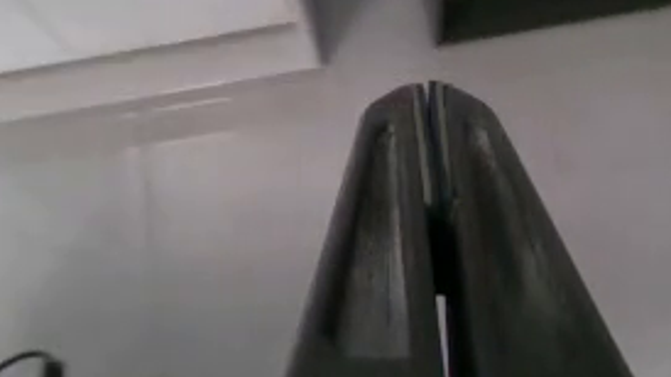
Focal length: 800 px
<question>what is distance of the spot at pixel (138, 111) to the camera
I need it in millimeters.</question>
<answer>The depth is 1166 millimeters.</answer>
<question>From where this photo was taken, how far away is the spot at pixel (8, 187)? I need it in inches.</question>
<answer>The camera is 45.4 inches from the spot at pixel (8, 187).</answer>
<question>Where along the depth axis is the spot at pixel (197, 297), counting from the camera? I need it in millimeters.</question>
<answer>Roughly 1112 millimeters.</answer>
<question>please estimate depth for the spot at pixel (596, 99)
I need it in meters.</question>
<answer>About 1.126 meters.</answer>
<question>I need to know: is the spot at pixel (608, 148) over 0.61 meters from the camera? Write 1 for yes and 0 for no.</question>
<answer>1</answer>
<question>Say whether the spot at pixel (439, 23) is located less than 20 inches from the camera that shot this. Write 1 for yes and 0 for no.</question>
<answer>0</answer>
